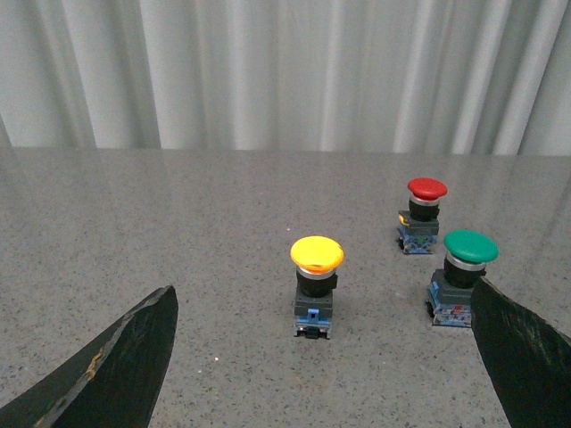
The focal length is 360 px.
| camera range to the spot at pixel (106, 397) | 3 inches |
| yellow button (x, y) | (317, 255) |
